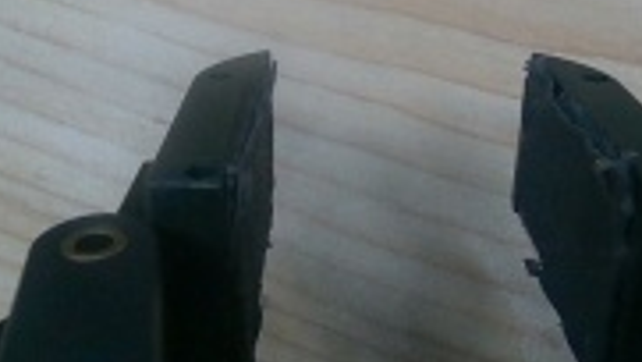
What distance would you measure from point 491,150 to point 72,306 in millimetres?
85

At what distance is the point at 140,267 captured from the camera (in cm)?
6.8

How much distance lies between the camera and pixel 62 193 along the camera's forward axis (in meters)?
0.128

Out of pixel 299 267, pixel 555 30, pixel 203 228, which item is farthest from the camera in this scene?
pixel 555 30

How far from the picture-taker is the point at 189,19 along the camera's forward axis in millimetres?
144

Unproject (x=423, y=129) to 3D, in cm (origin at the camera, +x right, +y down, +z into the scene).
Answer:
(1.8, -0.9, 13.4)

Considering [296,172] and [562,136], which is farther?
[296,172]

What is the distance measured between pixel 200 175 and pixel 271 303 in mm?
49

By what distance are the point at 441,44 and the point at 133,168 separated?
6.0cm

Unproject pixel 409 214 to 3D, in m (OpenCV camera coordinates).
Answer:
(0.014, 0.005, 0.127)

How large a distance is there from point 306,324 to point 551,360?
0.119 feet

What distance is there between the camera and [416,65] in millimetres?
139

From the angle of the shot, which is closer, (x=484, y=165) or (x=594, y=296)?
(x=594, y=296)

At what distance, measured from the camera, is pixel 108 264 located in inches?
2.71

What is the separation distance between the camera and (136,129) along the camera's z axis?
0.438 feet

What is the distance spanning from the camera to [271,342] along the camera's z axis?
4.64 inches

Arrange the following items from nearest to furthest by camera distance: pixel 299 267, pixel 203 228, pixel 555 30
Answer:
1. pixel 203 228
2. pixel 299 267
3. pixel 555 30

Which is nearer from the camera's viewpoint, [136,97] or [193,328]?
[193,328]

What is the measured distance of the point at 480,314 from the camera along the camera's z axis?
0.393ft

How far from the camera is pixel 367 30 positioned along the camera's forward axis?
0.468 feet

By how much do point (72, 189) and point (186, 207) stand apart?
0.062m

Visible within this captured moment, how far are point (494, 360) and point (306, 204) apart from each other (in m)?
0.037

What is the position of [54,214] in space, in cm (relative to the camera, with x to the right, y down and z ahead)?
(-4.3, 0.5, 12.6)
